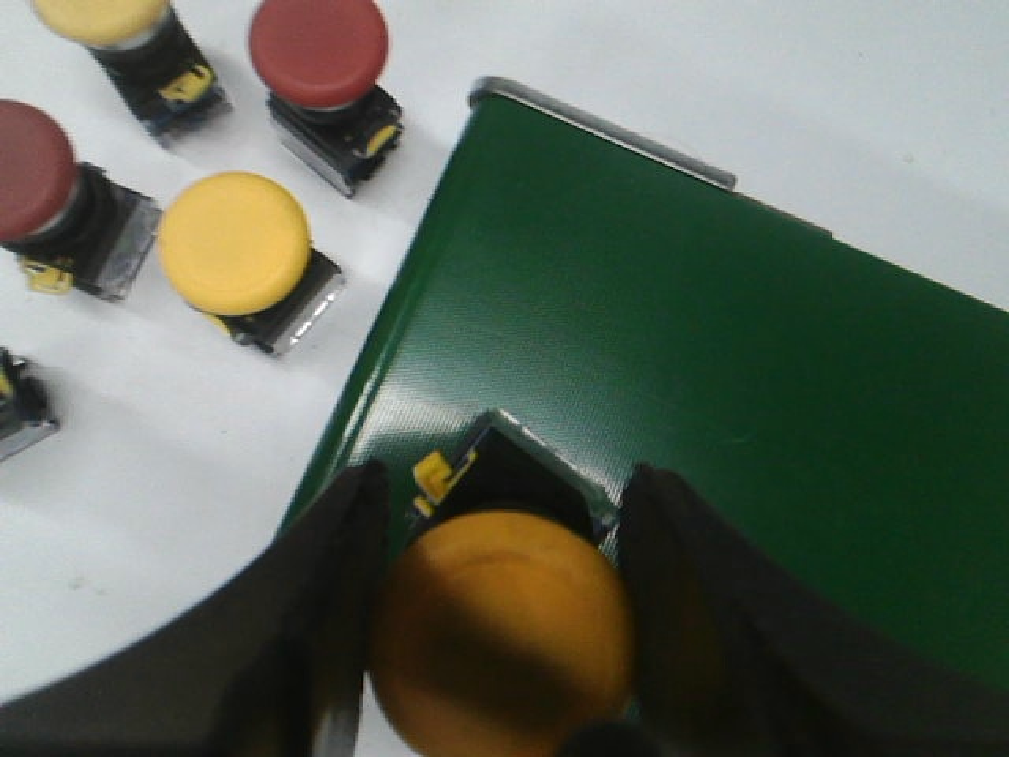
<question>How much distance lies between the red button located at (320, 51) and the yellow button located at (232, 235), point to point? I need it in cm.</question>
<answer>5.7</answer>
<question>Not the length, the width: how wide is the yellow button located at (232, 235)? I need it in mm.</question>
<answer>38</answer>
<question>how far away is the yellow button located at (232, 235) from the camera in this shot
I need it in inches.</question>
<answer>8.0</answer>
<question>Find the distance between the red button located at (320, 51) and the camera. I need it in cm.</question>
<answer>21.3</answer>
